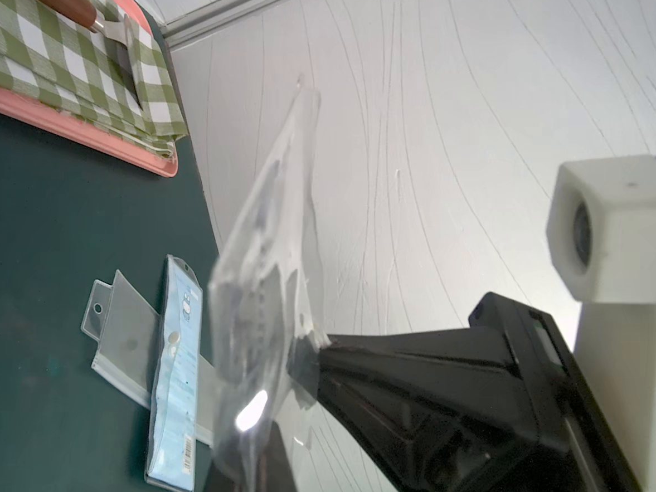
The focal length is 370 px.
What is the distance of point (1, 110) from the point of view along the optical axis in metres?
0.20

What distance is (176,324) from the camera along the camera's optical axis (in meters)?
0.38

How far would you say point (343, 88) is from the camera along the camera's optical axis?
62.0 centimetres

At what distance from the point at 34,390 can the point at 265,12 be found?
61.4 cm

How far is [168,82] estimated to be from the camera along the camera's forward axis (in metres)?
0.44

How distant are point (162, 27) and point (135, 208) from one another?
0.38 metres

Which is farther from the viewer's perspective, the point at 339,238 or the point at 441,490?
the point at 339,238

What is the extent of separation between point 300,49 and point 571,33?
378 millimetres

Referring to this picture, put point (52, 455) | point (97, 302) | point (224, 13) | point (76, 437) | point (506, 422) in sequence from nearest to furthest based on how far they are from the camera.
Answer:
point (506, 422)
point (52, 455)
point (76, 437)
point (97, 302)
point (224, 13)

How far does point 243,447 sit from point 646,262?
11.0 centimetres

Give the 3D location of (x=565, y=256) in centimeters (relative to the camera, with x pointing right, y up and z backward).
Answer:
(6.8, -0.3, -13.1)

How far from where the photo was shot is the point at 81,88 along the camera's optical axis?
0.29m

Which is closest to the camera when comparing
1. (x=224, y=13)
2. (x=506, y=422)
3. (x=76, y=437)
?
(x=506, y=422)

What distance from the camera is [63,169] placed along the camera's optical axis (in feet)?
0.86

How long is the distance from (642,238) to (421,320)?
555 millimetres

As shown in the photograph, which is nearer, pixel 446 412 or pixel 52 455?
pixel 446 412

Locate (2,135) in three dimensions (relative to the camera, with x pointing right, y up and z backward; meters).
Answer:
(-0.217, 0.070, -0.208)

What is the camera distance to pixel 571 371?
157mm

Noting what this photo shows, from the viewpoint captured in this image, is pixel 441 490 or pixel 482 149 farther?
pixel 482 149

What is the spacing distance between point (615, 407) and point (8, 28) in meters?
0.37

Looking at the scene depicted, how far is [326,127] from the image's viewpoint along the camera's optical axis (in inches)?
24.60

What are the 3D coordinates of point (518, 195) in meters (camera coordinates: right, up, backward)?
(0.268, 0.070, -0.631)

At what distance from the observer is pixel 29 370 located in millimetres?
197
